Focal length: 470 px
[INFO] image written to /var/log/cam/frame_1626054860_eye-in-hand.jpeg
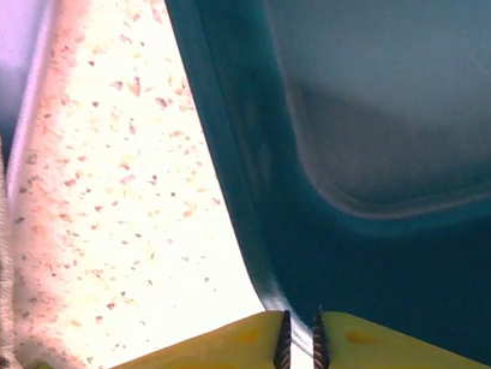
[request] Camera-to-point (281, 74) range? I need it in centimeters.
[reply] 14.8
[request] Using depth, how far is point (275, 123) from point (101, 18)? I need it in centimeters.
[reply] 6.2
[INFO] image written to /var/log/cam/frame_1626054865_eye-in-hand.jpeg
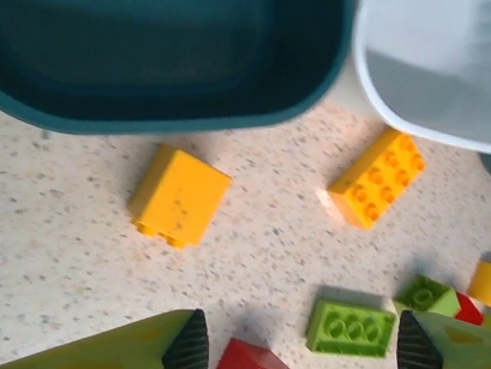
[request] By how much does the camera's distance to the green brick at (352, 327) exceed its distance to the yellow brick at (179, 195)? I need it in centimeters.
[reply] 8.7
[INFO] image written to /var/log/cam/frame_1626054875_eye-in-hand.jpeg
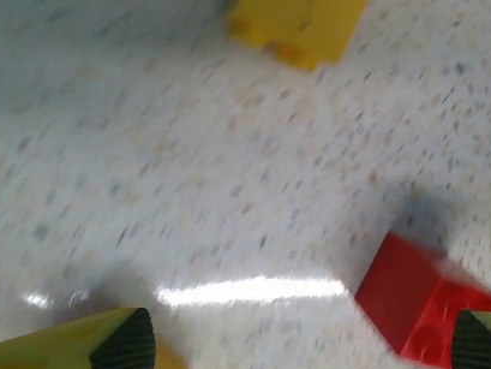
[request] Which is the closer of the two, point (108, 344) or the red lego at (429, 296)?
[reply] point (108, 344)
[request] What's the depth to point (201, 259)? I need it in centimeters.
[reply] 16.9
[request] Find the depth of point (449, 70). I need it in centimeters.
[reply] 16.3
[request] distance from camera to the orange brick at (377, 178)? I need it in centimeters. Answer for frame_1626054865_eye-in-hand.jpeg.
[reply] 28.7
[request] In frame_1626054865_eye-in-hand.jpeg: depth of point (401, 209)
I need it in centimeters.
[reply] 32.5
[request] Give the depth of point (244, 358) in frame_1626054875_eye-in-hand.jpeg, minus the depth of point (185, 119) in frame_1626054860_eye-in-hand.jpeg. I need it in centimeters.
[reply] 2.7
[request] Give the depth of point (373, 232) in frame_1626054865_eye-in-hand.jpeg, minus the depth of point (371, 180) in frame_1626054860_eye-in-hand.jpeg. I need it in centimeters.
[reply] 15.7
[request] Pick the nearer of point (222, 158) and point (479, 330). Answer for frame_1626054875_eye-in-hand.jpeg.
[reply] point (479, 330)
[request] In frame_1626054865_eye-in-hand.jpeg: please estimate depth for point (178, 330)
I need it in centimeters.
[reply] 8.2
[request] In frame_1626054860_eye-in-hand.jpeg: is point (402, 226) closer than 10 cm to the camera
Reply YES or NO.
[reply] NO.
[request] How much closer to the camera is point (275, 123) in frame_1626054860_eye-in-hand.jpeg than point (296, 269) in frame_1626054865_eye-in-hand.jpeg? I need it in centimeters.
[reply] 14.5
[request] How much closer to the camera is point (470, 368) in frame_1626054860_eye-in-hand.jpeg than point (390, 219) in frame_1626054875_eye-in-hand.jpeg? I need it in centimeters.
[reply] 11.3
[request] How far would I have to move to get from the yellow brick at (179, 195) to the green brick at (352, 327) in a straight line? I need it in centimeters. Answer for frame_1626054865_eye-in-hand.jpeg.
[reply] 16.2
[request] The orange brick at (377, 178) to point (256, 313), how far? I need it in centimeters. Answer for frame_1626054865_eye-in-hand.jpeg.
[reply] 11.1
